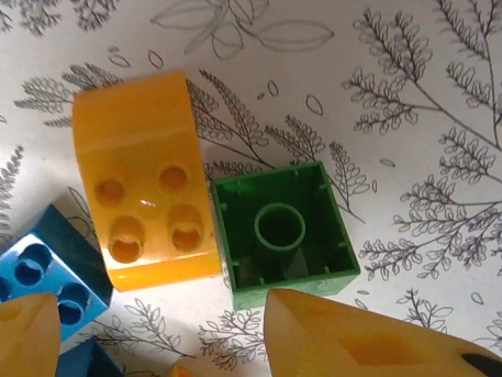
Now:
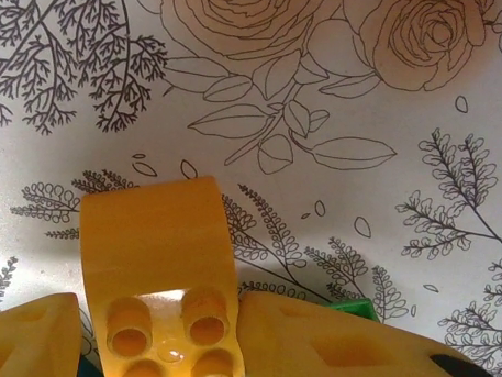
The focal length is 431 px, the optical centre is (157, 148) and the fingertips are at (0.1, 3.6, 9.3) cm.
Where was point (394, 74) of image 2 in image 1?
out of view
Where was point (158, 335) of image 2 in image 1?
[139, 197]
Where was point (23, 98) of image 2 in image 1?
[20, 7]
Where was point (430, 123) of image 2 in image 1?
[360, 4]
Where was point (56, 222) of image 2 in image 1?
[52, 112]
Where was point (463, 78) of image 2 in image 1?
out of view
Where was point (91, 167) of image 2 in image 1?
[76, 62]
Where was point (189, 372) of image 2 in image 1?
[162, 222]
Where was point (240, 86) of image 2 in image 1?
out of view
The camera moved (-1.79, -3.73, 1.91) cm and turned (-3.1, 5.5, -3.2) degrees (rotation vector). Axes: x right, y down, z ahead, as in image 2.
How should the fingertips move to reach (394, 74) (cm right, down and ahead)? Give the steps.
In image 1: out of view, so can't triangulate
Depth by eye: about 9.7 cm
Right of the camera = (x - centre x) * depth / focal length = (394 - 157) * 9.7 / 431 = 5.3 cm
Down from the camera = (y - centre y) * depth / focal length = (74 - 148) * 9.7 / 431 = -1.7 cm
Offset = (right, down, depth) - fingertips = (5.3, -1.7, 9.7) - (0.1, 3.6, 9.3) = (5.2, -5.3, 0.4) cm
Would closing now pinch that exact spot? no
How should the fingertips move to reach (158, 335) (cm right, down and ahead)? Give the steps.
In image 1: (139, 197)
Lens distortion: small
With the camera's turn undone = (139, 197) rotated by (3.1, -5.5, 3.2) degrees = (95, 172)
Shift in y = 172 - 335 = -163 px
Pixels from centre = 172 - 148 = 24 px
Depth = (focal length * move down - pixels from centre * move ahead) / shift = (431 * (-3.73) - 24 * 1.91) / (-163) = (-1607.63 - 45.84) / (-163) = -1653.47 / (-163) = 10.1 cm
Right of the camera = (x - centre x) * depth / focal length = (158 - 157) * 10.1 / 431 = 0.0 cm
Down from the camera = (y - centre y) * depth / focal length = (335 - 148) * 10.1 / 431 = 4.4 cm
Offset = (right, down, depth) - fingertips = (0.0, 4.4, 10.1) - (0.1, 3.6, 9.3) = (-0.1, 0.8, 0.8) cm
Would closing now pinch that exact spot? maybe
